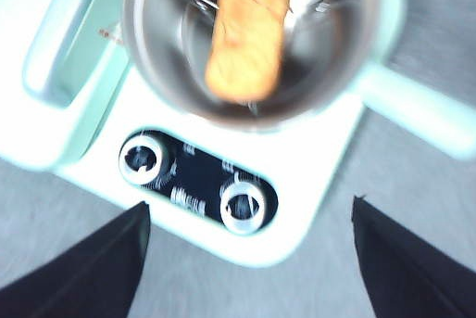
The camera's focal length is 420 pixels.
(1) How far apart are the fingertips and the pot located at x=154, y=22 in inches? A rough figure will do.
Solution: 7 inches
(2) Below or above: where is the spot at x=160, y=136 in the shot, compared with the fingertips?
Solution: Above
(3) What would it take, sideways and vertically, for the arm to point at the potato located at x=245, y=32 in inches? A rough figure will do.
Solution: Left: 0 inches; up: 1 inch
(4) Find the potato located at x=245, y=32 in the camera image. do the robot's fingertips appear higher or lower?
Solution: Lower
